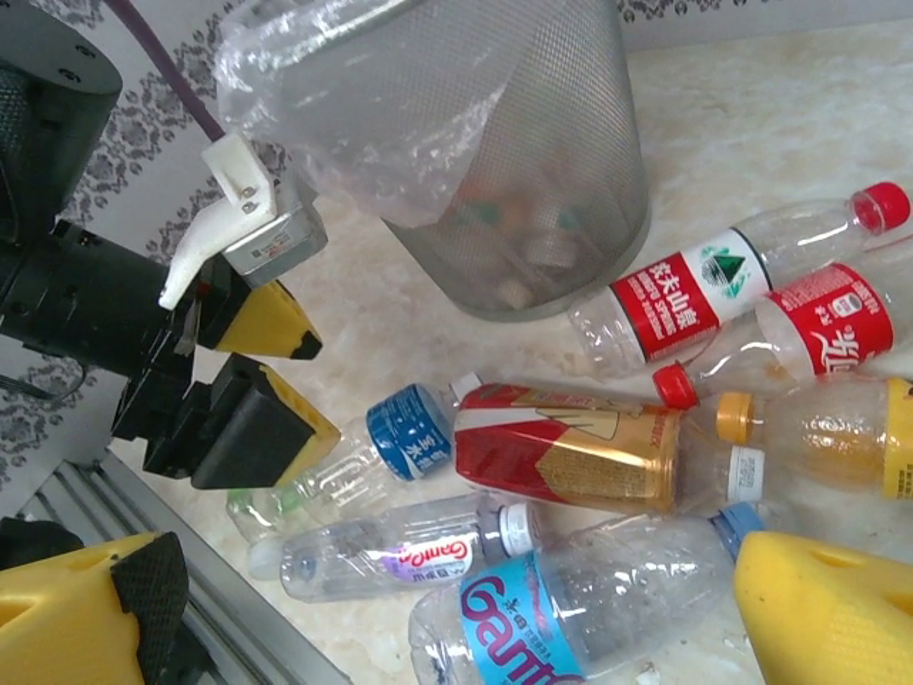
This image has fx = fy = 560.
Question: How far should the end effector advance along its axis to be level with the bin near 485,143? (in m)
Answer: 0.295 meters

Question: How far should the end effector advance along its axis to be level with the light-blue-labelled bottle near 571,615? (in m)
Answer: 0.124 meters

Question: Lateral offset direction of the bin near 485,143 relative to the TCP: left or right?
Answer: right

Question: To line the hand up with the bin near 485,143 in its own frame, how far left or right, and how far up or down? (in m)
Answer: right: 0.018 meters, up: 0.036 meters

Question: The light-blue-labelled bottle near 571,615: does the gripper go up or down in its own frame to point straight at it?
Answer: down

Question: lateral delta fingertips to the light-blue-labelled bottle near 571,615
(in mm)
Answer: right: 57 millimeters

